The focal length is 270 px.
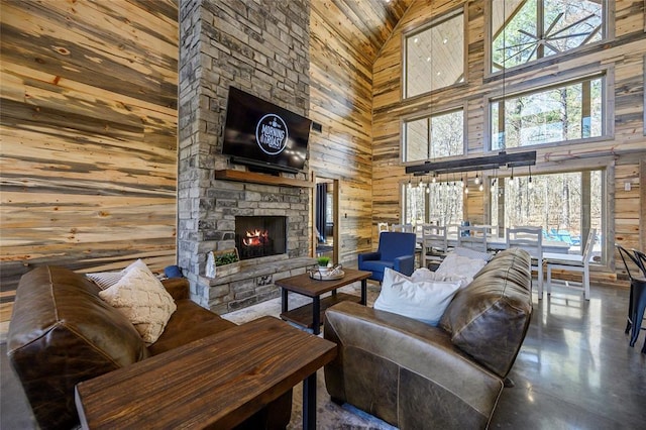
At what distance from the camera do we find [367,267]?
170 inches

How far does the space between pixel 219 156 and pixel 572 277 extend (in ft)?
20.8

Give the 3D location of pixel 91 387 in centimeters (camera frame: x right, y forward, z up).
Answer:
(-80, 93, -59)

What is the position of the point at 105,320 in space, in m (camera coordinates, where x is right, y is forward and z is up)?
(-0.92, 1.15, -0.45)

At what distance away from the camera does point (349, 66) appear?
668 centimetres

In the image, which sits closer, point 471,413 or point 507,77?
point 471,413

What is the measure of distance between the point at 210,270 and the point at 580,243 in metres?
6.40

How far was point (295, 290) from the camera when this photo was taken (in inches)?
106

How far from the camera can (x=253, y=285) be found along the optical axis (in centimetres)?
359

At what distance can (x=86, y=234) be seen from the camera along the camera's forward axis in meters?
2.92

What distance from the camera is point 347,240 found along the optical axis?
6.63 meters

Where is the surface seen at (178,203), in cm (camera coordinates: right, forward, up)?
(-194, 363, 16)

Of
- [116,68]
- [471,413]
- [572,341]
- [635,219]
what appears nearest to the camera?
[471,413]

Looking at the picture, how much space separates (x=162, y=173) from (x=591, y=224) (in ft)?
23.3

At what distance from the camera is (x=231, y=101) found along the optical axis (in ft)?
11.3

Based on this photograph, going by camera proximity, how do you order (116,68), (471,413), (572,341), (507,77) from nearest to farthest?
(471,413), (572,341), (116,68), (507,77)

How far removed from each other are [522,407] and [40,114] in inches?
185

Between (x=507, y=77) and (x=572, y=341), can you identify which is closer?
(x=572, y=341)

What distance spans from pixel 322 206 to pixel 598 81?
6.81 metres

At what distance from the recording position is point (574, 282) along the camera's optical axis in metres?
4.47

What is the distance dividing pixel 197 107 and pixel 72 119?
4.02 ft

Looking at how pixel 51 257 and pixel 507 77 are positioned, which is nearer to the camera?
pixel 51 257

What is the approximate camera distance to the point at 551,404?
1.77 metres
